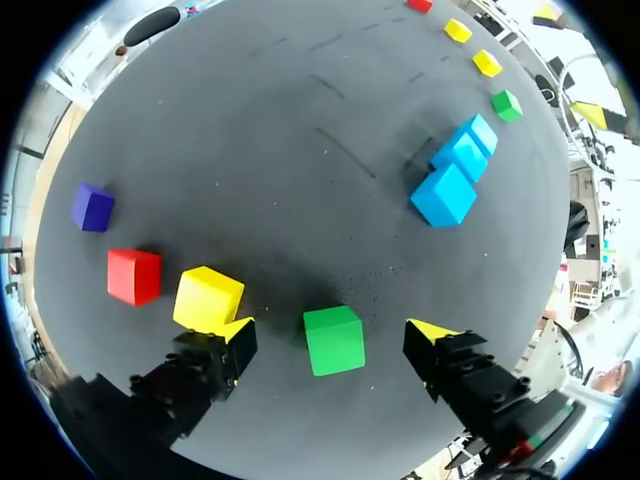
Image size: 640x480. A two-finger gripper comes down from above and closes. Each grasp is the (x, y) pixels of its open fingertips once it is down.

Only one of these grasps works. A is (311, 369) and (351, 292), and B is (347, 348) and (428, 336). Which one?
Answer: A

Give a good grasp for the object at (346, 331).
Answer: [[288, 340], [369, 325]]

